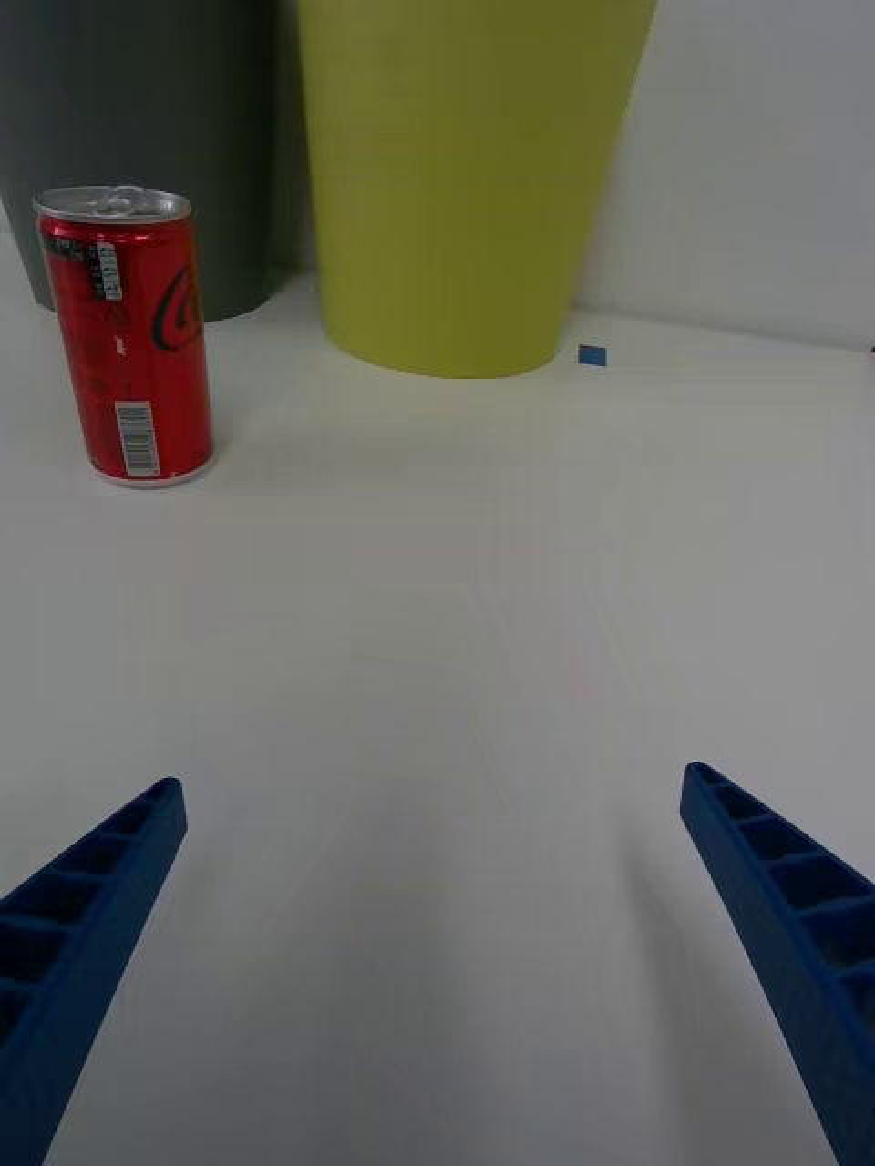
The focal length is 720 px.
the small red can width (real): 0.050 m
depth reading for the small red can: 0.254 m
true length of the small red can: 0.109 m
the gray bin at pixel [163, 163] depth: 0.395 m
